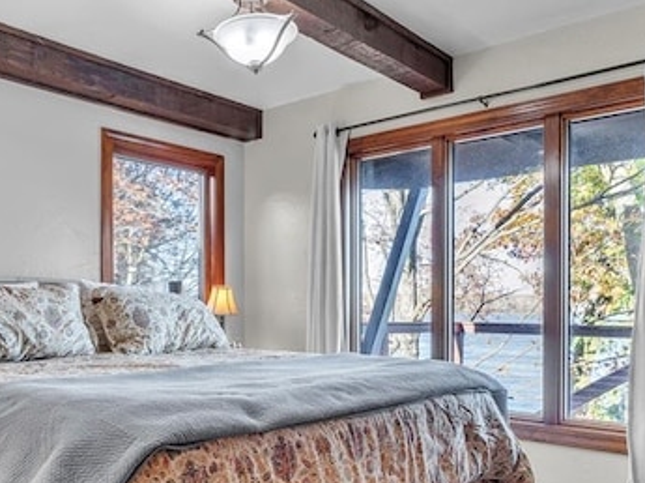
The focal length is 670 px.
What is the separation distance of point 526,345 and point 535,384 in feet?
0.70

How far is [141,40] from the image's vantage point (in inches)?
137

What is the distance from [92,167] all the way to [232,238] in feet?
4.05

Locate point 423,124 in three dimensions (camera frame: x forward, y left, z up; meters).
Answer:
(4.17, -0.57, 0.67)

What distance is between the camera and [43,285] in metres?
3.10

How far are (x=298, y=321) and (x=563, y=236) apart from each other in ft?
5.55

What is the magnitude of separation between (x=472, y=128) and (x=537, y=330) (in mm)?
1166

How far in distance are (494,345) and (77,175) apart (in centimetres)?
253

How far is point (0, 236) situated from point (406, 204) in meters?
2.38

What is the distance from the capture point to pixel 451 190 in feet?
13.5

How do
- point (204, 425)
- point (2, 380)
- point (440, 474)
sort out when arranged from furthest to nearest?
point (440, 474) → point (2, 380) → point (204, 425)

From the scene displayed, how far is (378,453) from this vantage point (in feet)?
6.45

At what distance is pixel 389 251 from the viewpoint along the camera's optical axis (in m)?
4.33

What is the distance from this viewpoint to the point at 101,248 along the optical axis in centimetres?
381

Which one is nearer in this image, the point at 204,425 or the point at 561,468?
the point at 204,425

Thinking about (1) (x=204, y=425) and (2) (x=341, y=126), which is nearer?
(1) (x=204, y=425)

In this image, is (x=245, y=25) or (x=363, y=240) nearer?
(x=245, y=25)

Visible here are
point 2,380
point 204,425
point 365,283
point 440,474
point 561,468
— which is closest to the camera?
point 204,425

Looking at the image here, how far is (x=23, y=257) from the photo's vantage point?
134 inches

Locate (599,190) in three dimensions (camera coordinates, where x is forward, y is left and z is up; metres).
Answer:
(3.67, -1.35, 0.24)

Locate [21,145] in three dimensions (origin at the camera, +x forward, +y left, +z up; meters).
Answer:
(3.46, 1.60, 0.52)

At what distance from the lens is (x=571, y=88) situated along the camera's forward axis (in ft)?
12.1

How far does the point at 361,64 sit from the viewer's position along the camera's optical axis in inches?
147
